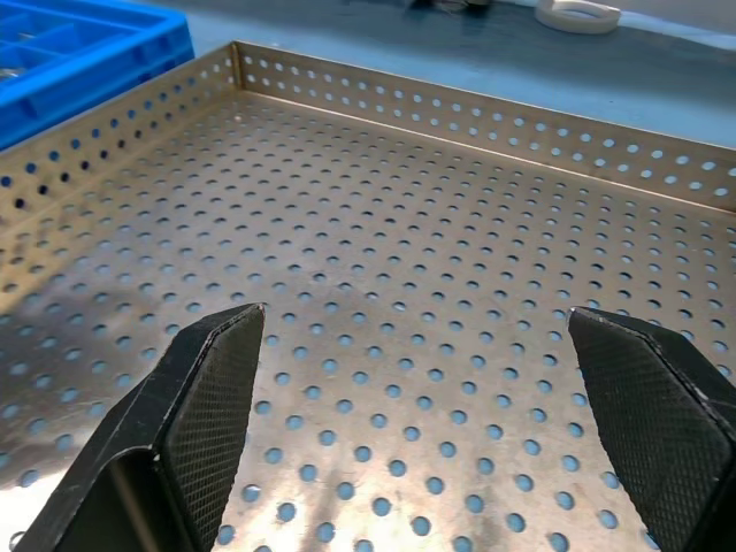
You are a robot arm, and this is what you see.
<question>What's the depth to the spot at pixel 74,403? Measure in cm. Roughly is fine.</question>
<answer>around 18 centimetres</answer>
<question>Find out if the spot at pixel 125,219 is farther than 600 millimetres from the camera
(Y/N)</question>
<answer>N</answer>
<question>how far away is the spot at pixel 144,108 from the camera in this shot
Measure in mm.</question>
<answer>around 305 millimetres</answer>
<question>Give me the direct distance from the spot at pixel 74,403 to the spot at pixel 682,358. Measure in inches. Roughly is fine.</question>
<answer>around 8 inches</answer>
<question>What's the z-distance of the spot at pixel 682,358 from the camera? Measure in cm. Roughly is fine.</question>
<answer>around 7 centimetres</answer>
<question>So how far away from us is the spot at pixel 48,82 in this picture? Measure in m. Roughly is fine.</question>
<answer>around 0.26 metres</answer>
